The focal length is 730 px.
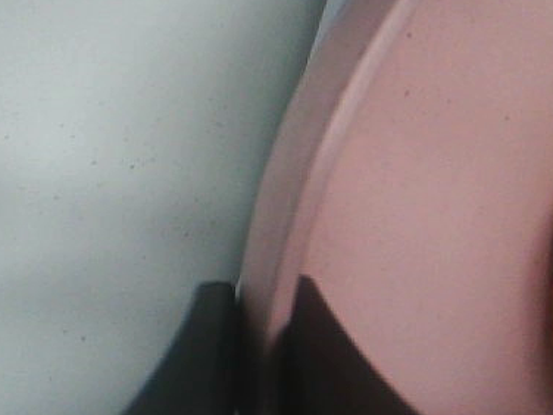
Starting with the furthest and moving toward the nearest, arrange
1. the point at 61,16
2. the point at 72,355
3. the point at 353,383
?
the point at 72,355
the point at 61,16
the point at 353,383

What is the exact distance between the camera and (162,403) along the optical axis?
0.084 meters

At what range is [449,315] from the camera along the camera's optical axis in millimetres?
139

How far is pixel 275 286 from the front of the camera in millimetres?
97

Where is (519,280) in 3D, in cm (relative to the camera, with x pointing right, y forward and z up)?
(4.7, 14.6, -1.4)

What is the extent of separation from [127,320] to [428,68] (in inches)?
4.40

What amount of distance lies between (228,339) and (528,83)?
73 millimetres

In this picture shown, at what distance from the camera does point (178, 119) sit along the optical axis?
0.622 feet

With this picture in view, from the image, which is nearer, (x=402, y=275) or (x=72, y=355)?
(x=402, y=275)

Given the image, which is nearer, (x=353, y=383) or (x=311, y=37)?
(x=353, y=383)

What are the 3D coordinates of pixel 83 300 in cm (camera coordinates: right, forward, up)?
(-4.9, 18.6, -2.3)

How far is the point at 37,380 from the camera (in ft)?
0.604

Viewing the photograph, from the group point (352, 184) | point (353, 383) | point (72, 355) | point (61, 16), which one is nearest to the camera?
point (353, 383)

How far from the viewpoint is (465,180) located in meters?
0.134

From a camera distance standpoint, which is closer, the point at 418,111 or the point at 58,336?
the point at 418,111

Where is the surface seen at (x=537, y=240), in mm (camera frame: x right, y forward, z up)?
(50, 146, -6)

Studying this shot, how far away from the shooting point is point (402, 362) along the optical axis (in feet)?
0.445

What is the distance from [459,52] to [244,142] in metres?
0.091

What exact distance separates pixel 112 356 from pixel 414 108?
0.113 meters

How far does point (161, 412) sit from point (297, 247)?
0.089ft

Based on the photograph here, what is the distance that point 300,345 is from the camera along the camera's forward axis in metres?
0.097

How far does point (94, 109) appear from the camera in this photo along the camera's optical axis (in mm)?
174

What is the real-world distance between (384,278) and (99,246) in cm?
8.4
